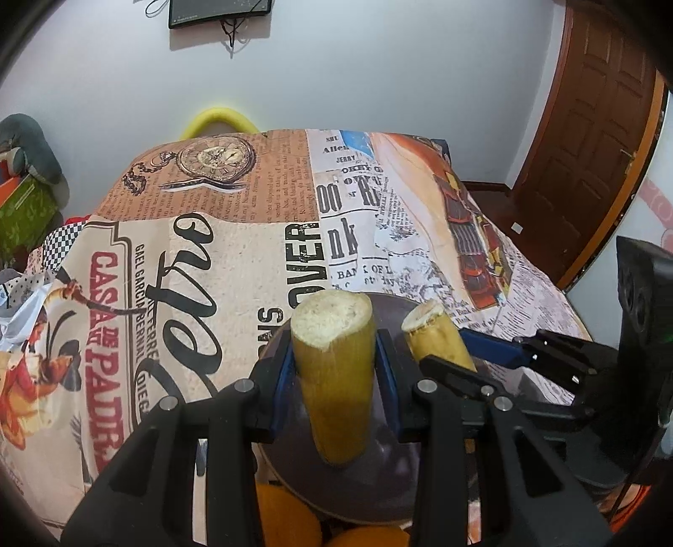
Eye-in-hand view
Estimate the distance that separates the spot at <438, 264> and the spot at <526, 105>. In mm, please. Number only.
Answer: 1984
If I'm looking through this camera, how far away is the spot at <240, 367> (mm)? Number only.
Answer: 186
Estimate the real-world distance between the spot at <319, 330> and the spot at <240, 78>. In mm, please. Number only.
Answer: 1133
Estimate the camera's range to the spot at <319, 330>. In mm, please. Number only.
Answer: 92
In terms of depth, which comes first from the camera: the spot at <530, 354> or the spot at <444, 298>?
Answer: spot at <530, 354>
For this image, determine the depth of the spot at <438, 264>. In mm, please. Number only.
Answer: 283
How much is the distance from the spot at <240, 367> to the spot at <530, 354> (mm)? Number only.
Answer: 211
